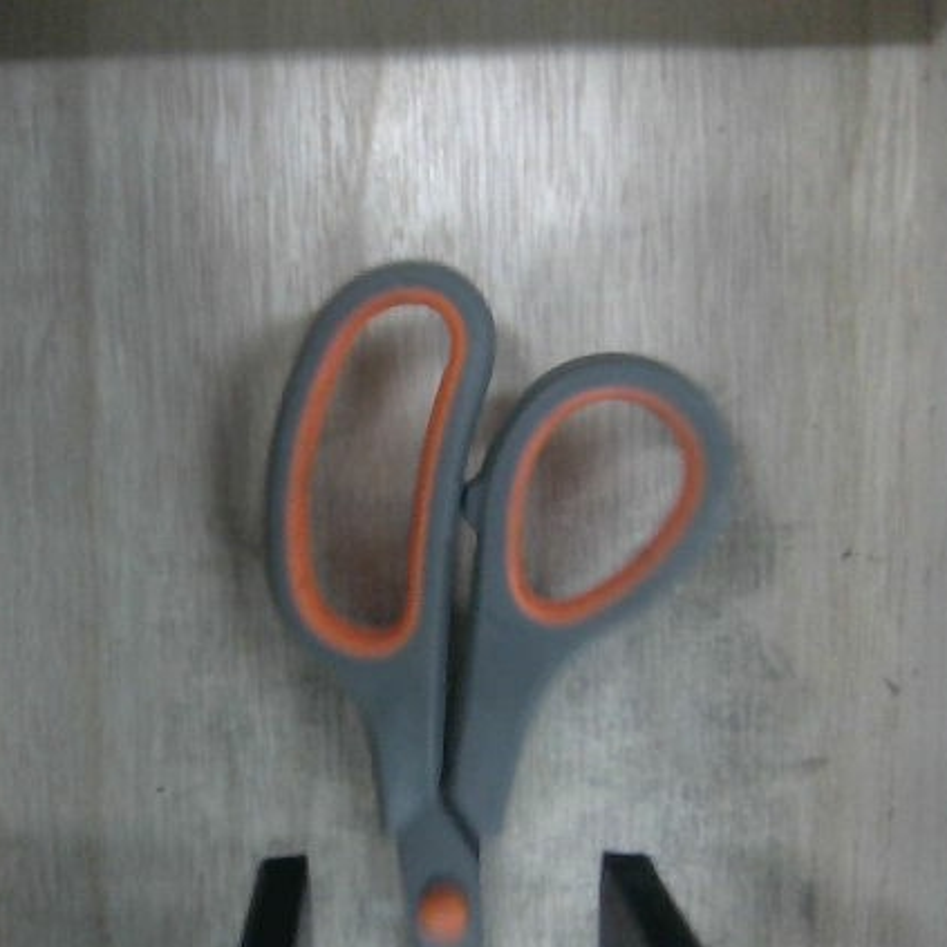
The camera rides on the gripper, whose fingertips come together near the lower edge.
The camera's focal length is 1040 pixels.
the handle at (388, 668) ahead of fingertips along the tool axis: 3.2 centimetres
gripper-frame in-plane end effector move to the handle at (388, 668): 1.0 centimetres to the left / 3.1 centimetres up
